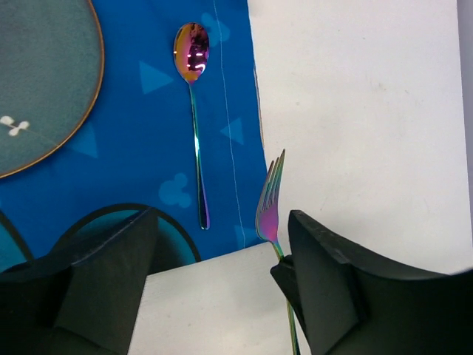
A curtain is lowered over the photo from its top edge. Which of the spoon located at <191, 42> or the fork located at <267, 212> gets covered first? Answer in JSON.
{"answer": "the spoon"}

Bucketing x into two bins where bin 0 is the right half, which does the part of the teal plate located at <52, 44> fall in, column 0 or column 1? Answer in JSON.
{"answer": "column 1"}

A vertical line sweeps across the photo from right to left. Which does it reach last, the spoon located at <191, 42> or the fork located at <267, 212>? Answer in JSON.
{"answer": "the spoon"}

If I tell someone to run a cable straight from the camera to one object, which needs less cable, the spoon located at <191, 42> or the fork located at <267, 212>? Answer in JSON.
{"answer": "the fork"}

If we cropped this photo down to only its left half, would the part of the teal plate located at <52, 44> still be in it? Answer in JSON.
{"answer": "yes"}

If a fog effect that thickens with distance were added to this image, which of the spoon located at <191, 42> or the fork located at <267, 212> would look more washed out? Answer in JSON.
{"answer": "the spoon"}

